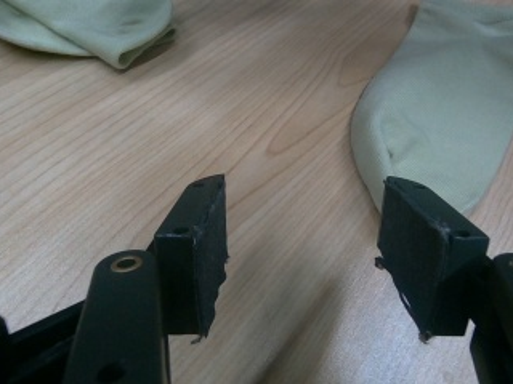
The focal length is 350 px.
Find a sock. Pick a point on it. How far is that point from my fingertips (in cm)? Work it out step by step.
Where the fingertips would meet: at (302, 215), depth ~ 11.4 cm
Sock: at (446, 100), depth ~ 16.9 cm
Forward = object depth - fingertip depth = 16.9 - 11.4 = 5.5 cm
Right of the fingertips ~ 7.5 cm
Down from the fingertips ~ -5.3 cm
Straight-line distance = sqrt(forward**2 + right**2 + down**2) = sqrt(5.5**2 + 7.5**2 + (-5.3)**2) = 10.7 cm
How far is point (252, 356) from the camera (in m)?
0.105
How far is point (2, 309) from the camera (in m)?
0.104
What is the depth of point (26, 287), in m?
0.108
